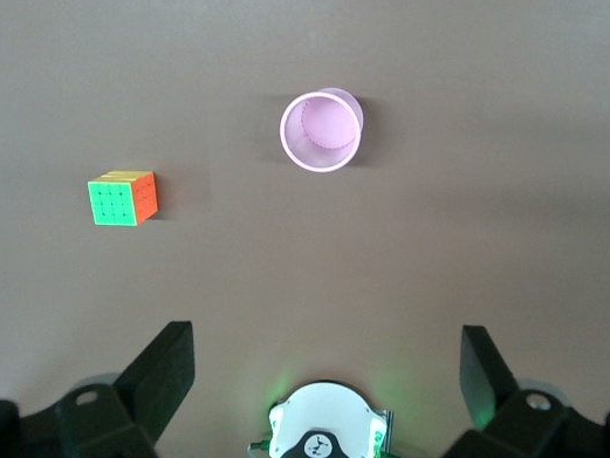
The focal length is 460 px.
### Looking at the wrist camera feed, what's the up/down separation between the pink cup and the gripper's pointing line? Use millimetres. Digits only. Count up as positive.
+100

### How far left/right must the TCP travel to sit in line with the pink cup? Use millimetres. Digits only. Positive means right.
-33

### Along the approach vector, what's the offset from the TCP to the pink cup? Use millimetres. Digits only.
437

